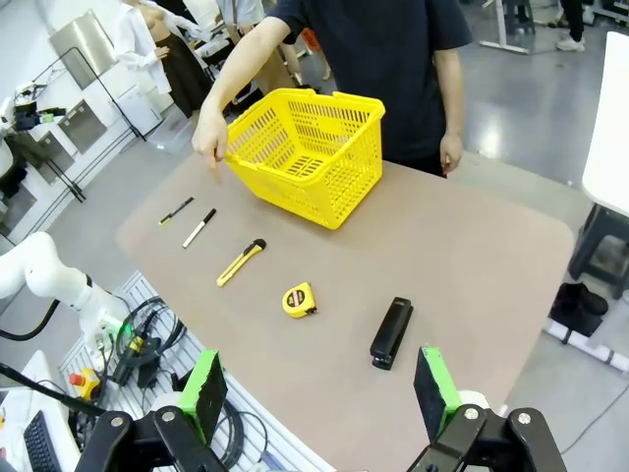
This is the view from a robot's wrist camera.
### Determine whether point x=406, y=231 or point x=515, y=35 is closer to the camera.
point x=406, y=231

### Report the depth value at point x=174, y=384. [metres]
0.79 m

### Pick the nearer of point x=556, y=155 and point x=93, y=59.
point x=556, y=155

### Point x=454, y=39 is how far from the camera (metres)?
0.71 m

### Need depth of point x=518, y=43 from the camera. [metres]
2.69 m

### For the log: distance between point x=556, y=155 and point x=515, y=35 (metres)?
1.94 m

